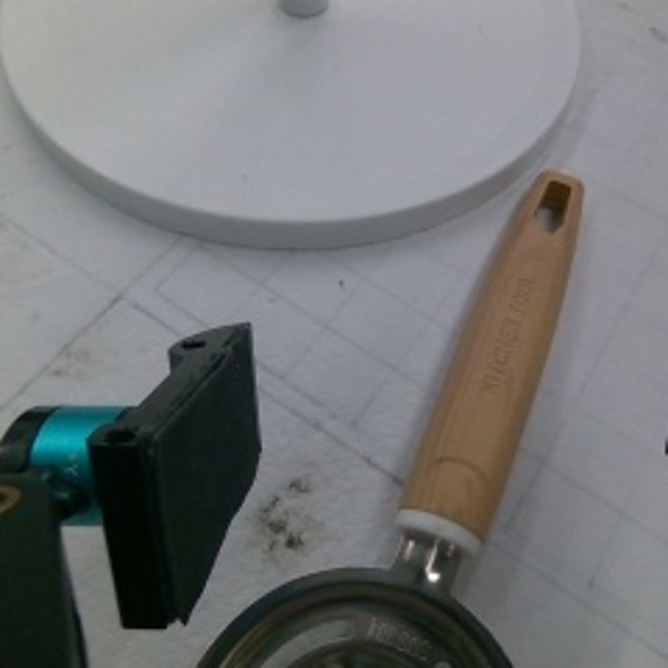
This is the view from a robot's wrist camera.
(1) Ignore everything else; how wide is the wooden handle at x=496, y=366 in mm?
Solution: 22mm or so.
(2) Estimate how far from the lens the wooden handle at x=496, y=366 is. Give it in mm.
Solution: 149mm or so.
